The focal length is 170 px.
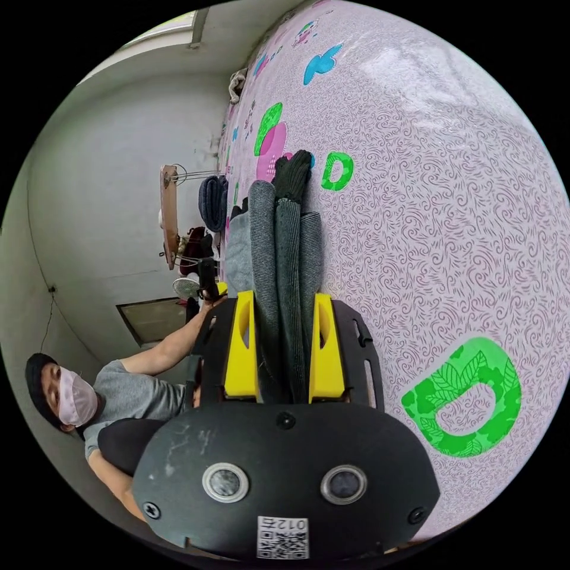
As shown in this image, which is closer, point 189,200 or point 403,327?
point 403,327

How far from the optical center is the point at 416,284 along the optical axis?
0.251 feet

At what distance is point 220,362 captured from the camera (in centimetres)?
6.9

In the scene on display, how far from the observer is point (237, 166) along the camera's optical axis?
17.61 inches

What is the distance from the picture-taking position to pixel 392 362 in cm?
9.2

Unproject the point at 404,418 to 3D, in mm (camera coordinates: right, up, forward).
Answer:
(84, -90, 78)

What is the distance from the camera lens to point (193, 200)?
1156 millimetres

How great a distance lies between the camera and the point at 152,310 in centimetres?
170.2

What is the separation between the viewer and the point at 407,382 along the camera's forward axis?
0.080 m

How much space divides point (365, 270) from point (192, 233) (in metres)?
1.424

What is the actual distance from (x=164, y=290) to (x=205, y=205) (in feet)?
4.579

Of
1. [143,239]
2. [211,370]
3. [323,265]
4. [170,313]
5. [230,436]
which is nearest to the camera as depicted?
[230,436]

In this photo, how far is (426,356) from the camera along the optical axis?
0.233ft

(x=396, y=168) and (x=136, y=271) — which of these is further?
(x=136, y=271)

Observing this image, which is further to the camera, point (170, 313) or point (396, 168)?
point (170, 313)

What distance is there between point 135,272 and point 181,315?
0.905 m

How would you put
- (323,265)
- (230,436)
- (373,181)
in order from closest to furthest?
(230,436) < (373,181) < (323,265)

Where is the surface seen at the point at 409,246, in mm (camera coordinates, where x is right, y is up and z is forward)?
(72, 25, 78)

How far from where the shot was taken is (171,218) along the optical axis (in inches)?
32.43

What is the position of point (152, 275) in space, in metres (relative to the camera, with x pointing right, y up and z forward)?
(-1.322, 0.155, 1.374)

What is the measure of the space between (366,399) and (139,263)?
1862 mm

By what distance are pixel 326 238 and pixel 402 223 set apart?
69 mm

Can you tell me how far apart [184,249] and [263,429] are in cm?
136.7
